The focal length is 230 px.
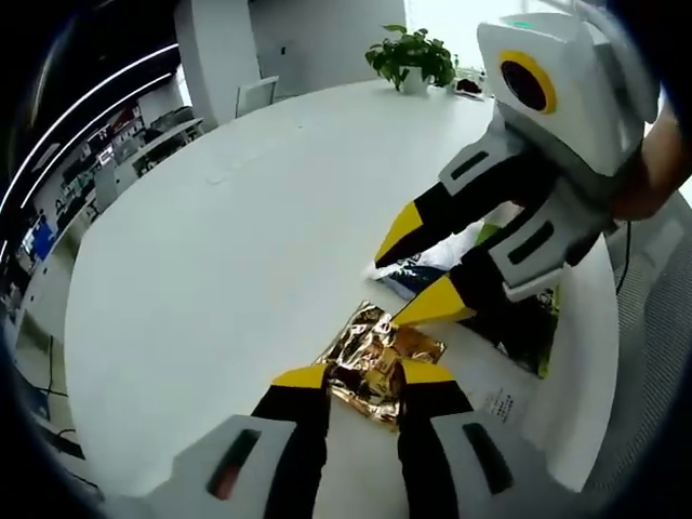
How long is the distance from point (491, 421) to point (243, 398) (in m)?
0.139

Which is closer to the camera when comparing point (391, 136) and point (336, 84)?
point (391, 136)

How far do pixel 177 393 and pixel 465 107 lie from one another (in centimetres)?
96.5

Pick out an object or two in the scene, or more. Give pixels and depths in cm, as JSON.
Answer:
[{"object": "white table", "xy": [216, 248], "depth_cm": 21.3}, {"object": "crumpled gold foil packet", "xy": [373, 351], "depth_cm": 13.4}]

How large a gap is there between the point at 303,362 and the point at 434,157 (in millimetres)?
315

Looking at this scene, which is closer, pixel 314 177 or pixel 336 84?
pixel 314 177

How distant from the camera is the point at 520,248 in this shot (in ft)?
0.267

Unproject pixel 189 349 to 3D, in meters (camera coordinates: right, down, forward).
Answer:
(-0.130, 0.073, 0.139)

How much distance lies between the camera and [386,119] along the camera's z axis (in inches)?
17.85

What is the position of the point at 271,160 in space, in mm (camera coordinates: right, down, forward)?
(-135, -167, 346)

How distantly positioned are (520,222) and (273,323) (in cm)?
16.4

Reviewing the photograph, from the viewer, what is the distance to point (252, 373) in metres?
0.129

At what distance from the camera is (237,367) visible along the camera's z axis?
0.432 ft

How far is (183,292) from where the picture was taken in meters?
0.178

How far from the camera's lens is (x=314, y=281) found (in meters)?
0.175

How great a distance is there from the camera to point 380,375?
0.123 metres

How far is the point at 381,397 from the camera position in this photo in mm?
114

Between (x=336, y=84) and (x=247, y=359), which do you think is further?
(x=336, y=84)
